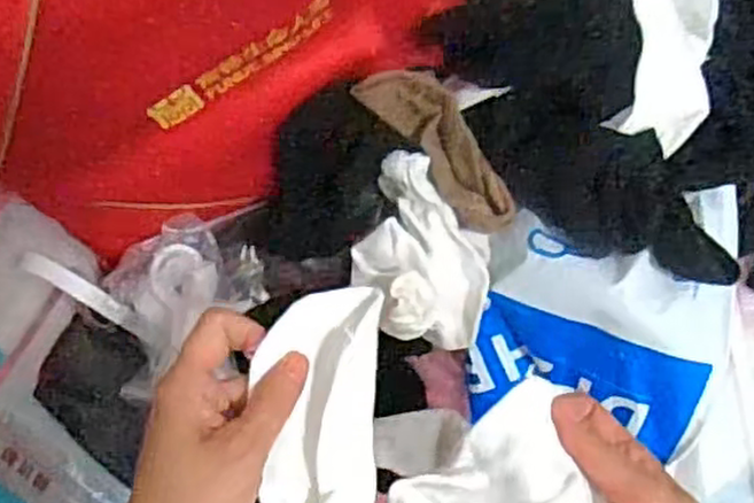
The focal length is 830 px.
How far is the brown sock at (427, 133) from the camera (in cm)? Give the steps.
Edges: (384, 72), (510, 224)
Real span ~ 12.4 cm
Span in pixels = sqrt((510 - 384)**2 + (224 - 72)**2) = 197 px
Distance = focal length * real span / span in pixels = 830 * 12.4 / 197 = 52.2 cm
